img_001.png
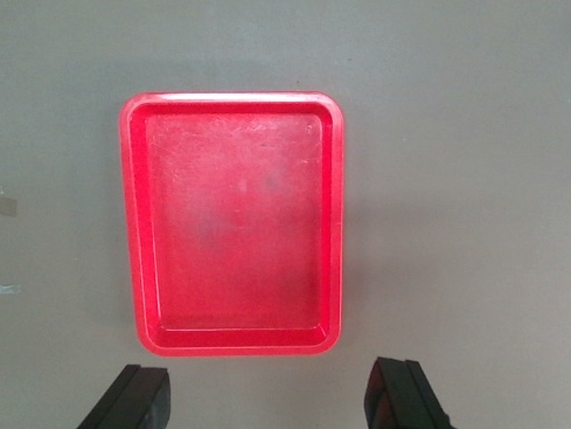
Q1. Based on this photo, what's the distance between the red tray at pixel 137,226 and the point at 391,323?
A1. 35.8 cm

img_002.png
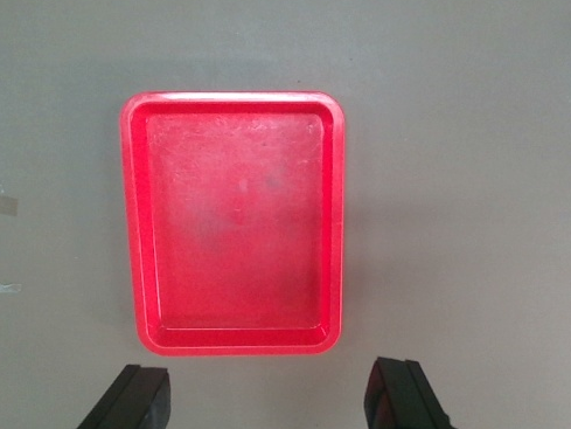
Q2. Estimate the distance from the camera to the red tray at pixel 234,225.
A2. 58.7 cm

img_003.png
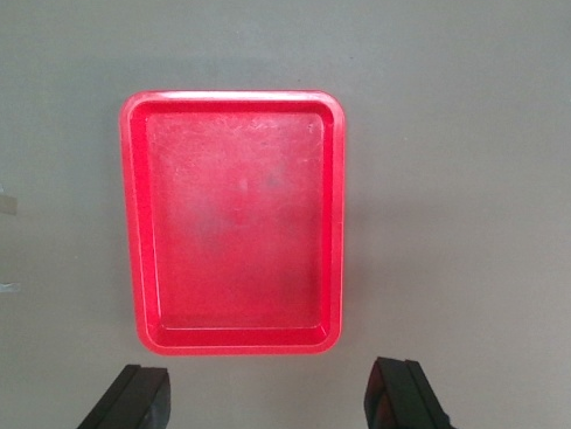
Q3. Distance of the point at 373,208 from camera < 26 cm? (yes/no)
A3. no

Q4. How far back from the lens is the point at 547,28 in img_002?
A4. 53.8 cm

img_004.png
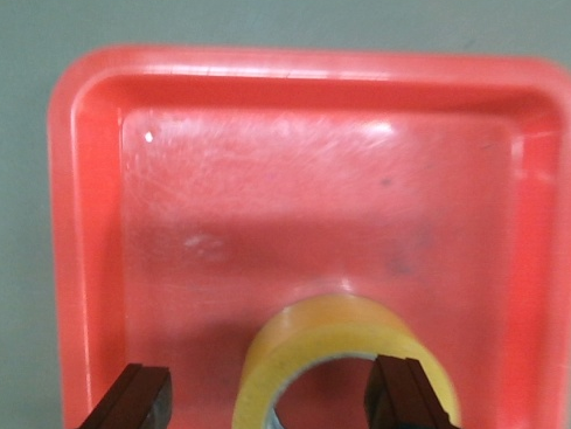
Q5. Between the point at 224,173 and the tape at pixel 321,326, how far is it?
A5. 10.4 cm

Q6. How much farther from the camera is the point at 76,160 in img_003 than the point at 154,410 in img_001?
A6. 41.1 cm

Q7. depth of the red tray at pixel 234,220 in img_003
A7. 58.4 cm

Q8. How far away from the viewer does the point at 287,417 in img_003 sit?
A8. 63.8 cm

